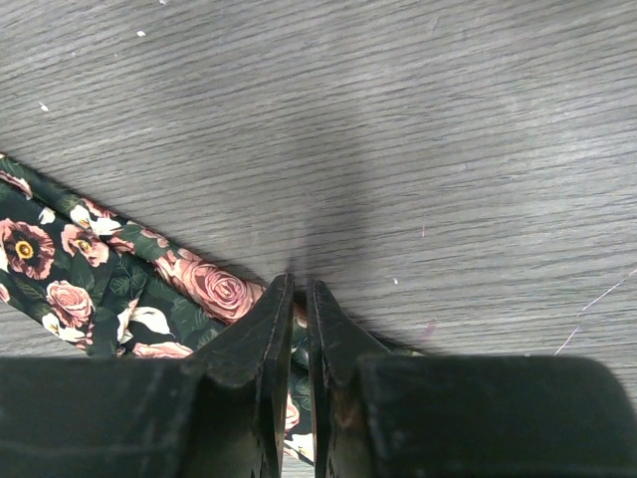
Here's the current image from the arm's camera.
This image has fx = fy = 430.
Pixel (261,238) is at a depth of 14.8 cm.
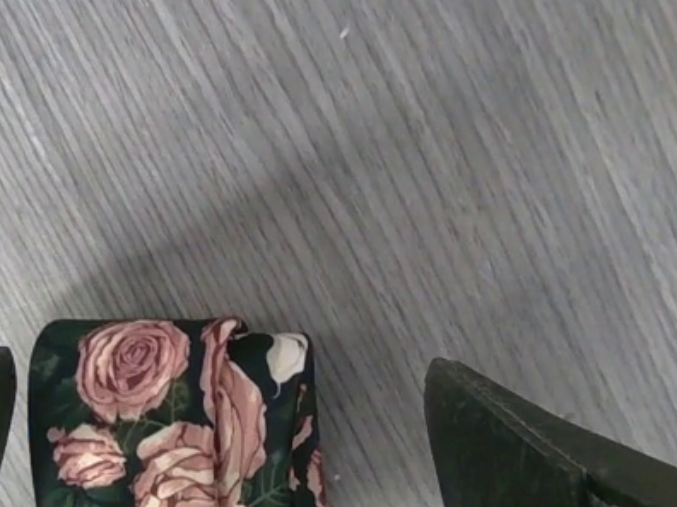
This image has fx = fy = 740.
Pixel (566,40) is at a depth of 15.8 cm.
